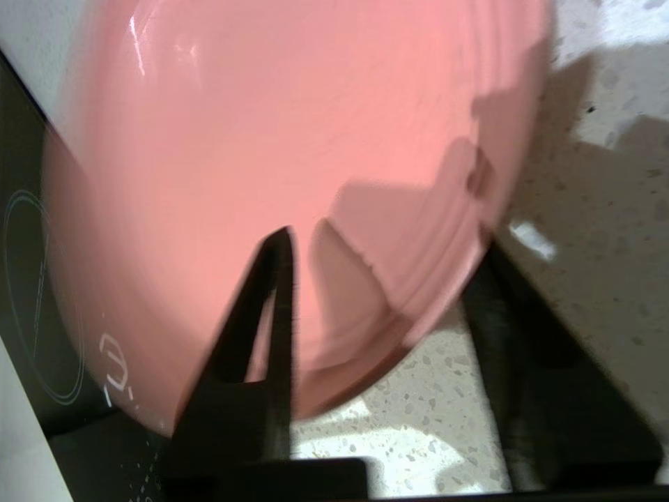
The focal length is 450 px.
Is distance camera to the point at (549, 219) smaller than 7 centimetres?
No
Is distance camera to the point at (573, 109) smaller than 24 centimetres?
Yes
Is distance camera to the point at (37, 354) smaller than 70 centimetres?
Yes
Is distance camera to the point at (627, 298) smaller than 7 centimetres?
No
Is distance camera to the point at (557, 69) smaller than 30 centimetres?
Yes
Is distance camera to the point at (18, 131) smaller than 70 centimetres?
Yes
